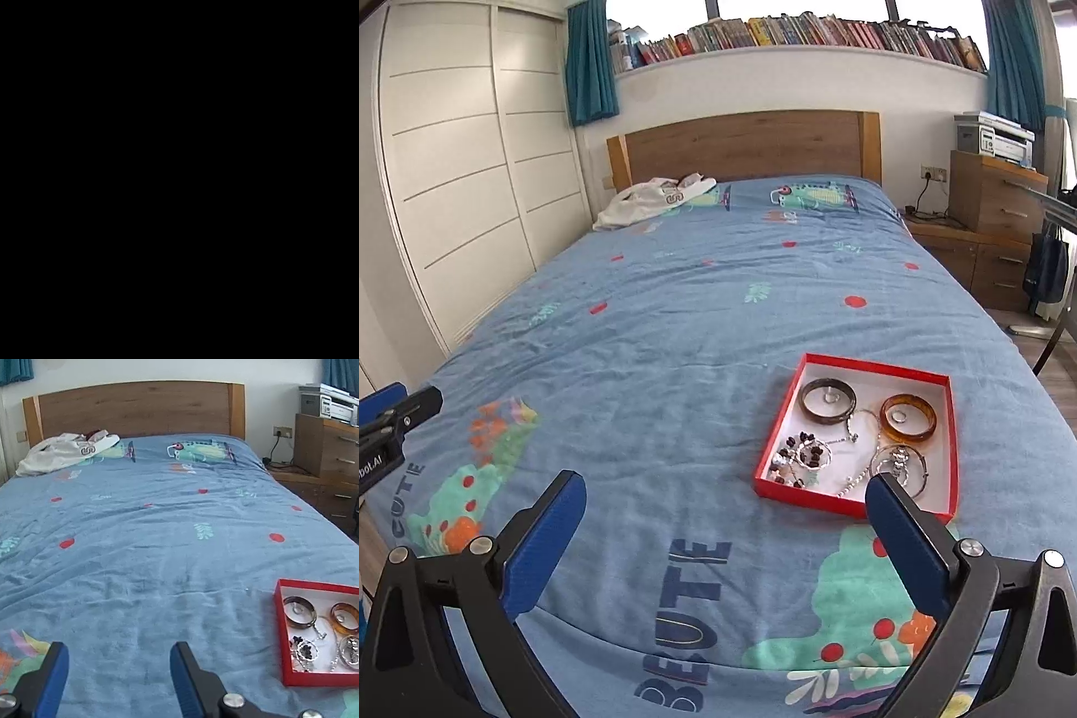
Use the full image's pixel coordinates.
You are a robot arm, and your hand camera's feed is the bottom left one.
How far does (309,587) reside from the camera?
0.49 metres

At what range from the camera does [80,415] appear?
1.72 m

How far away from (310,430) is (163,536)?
169.5 centimetres

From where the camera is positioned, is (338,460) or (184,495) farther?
(338,460)

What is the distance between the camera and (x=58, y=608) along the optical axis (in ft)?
1.46

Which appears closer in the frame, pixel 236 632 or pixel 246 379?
pixel 236 632

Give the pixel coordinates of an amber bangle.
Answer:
(347, 618)

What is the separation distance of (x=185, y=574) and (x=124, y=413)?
1566mm

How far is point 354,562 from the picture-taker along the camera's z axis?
0.63 m

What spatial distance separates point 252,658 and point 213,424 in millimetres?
1781

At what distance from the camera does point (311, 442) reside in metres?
1.78

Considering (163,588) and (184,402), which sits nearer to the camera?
(163,588)

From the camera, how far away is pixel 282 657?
369mm

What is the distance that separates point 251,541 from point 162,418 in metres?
1.41

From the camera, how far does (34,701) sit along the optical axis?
0.206ft

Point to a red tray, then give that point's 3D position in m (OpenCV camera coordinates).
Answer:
(286, 633), at (0.169, 0.137, 0.385)

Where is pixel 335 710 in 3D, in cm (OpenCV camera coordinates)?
(23.5, 22.1, 28.6)

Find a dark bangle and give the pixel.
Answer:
[300, 612]

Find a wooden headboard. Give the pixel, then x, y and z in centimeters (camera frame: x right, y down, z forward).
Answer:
(133, 408), at (-27.5, -90.1, 174.7)

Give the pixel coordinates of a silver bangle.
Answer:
[356, 652]

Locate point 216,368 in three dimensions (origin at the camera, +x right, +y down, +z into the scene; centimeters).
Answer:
(33.5, -122.9, 172.6)

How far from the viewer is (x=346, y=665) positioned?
35.8 cm

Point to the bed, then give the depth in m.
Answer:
(124,543), 0.646 m
